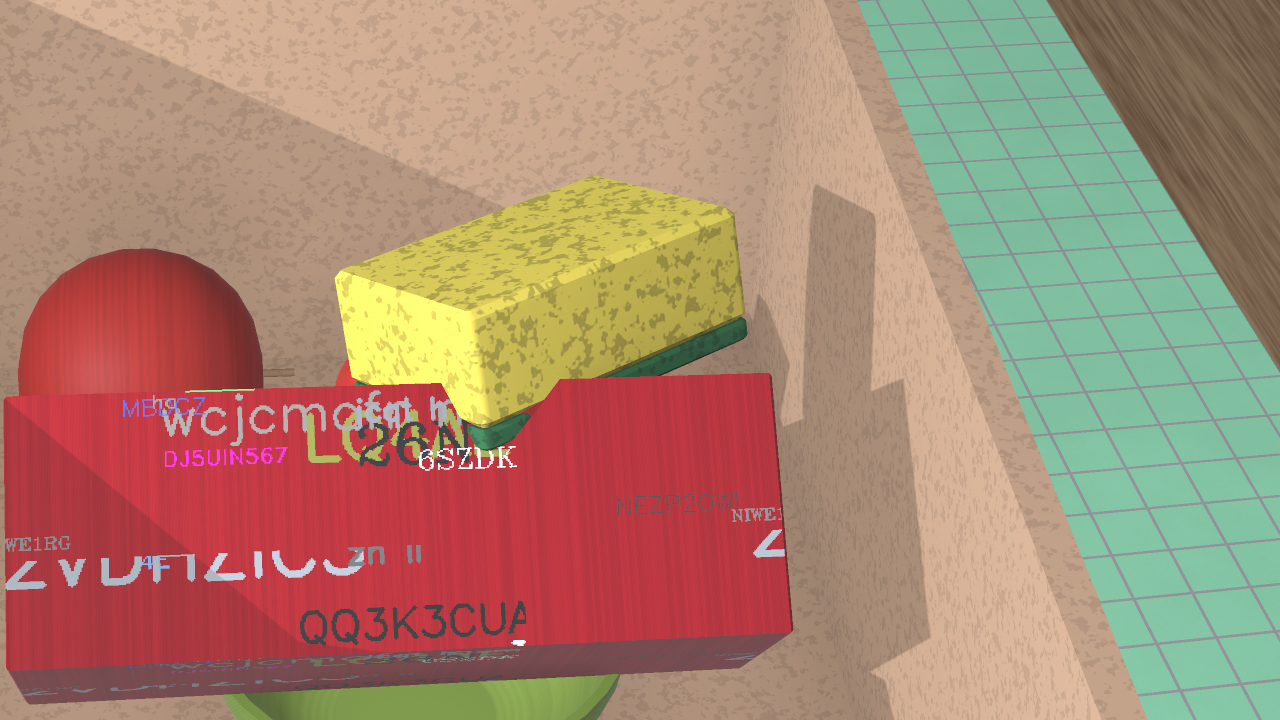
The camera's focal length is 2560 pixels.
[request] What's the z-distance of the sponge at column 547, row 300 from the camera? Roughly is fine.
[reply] Depth: 66 cm.
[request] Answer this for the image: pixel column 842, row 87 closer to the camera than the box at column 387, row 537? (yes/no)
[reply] no
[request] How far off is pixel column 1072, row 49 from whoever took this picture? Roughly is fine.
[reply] Around 110 cm.
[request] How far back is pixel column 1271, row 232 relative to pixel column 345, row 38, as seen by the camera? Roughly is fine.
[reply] I'd say 124 cm.
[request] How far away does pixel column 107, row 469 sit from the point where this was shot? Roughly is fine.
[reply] 65 cm.
